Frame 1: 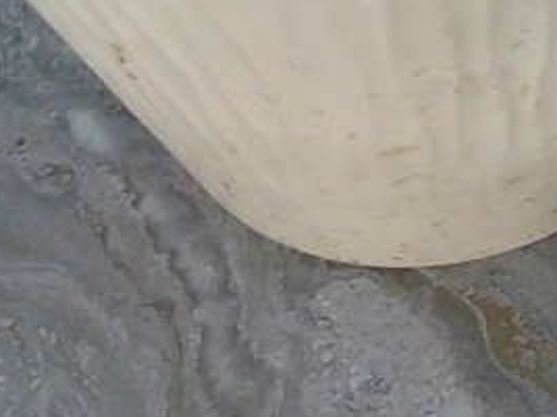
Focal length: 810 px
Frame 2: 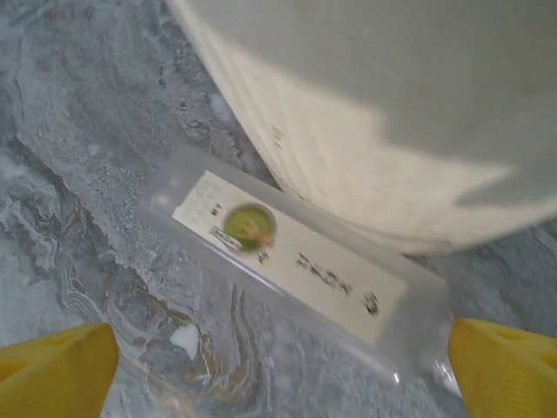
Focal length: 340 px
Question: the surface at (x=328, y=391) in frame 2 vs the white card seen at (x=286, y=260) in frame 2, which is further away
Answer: the surface at (x=328, y=391) in frame 2

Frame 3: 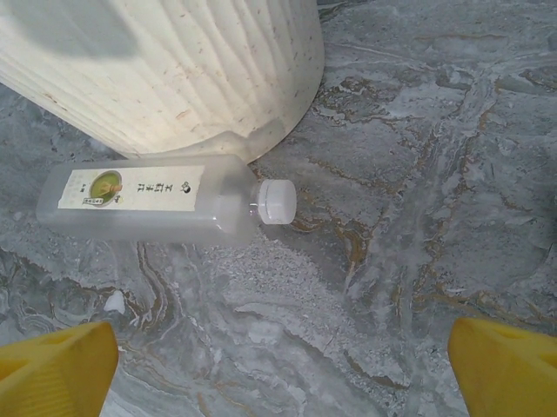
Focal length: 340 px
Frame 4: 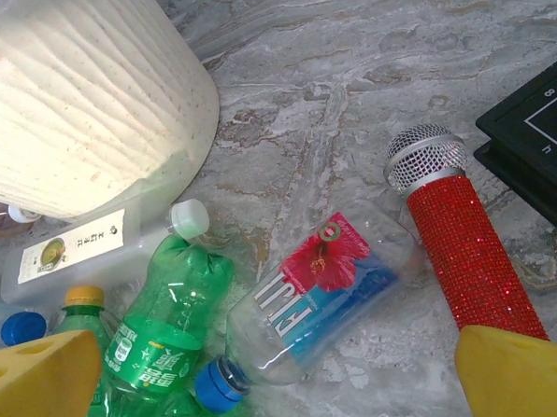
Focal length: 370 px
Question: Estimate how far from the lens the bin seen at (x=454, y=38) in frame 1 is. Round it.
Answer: about 6 inches

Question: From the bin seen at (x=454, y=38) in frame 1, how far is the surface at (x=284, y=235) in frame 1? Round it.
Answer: about 6 inches

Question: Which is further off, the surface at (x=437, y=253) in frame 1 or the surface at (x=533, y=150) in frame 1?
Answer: the surface at (x=437, y=253) in frame 1

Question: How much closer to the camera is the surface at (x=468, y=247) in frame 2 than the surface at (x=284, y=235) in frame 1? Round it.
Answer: 3 inches

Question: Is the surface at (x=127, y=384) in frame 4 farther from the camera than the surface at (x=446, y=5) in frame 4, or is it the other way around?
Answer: the surface at (x=446, y=5) in frame 4

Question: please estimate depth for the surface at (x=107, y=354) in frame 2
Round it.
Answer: about 4 inches

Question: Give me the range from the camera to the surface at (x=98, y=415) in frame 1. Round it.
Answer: about 11 inches

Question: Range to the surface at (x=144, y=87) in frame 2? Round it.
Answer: about 12 inches

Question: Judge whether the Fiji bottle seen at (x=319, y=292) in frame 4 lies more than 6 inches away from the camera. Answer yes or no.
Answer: yes

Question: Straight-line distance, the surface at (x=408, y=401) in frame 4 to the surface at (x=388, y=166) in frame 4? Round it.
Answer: about 6 inches

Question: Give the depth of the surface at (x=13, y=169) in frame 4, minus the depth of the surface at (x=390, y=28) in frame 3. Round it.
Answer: -2 inches

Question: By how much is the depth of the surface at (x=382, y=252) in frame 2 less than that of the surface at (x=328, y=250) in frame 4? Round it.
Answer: 2 inches

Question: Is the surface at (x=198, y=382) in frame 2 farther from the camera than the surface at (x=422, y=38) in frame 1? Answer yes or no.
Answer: yes

